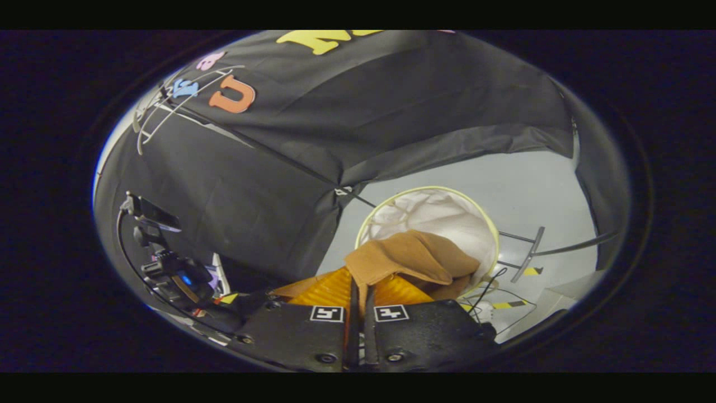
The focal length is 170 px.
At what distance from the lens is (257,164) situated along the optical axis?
759 mm

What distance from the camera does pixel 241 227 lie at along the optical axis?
108.7 cm

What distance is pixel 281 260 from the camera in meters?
1.33

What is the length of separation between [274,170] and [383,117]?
0.67 meters

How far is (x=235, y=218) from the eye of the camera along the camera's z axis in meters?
0.99

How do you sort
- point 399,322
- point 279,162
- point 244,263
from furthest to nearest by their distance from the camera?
point 244,263, point 279,162, point 399,322

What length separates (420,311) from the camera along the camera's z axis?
2.59 inches

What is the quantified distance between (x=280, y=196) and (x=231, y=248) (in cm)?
64.3

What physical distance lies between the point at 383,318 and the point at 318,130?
88.8 centimetres

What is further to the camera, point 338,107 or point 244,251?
point 244,251

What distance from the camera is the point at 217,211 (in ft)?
2.82

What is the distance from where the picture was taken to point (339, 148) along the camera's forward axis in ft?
2.93

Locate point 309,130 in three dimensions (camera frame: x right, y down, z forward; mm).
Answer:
(-245, -482, 718)

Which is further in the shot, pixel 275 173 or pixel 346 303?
pixel 275 173

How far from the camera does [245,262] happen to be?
1.06m

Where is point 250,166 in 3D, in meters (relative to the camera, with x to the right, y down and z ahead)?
(-0.600, -0.305, 0.752)

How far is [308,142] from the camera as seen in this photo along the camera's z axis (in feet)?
2.63

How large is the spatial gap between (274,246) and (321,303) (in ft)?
4.74

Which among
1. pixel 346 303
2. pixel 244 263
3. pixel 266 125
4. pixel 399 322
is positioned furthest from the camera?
pixel 244 263

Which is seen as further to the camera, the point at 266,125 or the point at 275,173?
the point at 275,173

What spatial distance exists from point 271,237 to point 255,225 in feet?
0.71

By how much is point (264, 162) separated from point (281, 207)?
0.46m

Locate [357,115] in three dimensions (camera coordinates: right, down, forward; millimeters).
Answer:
(-6, -546, 681)
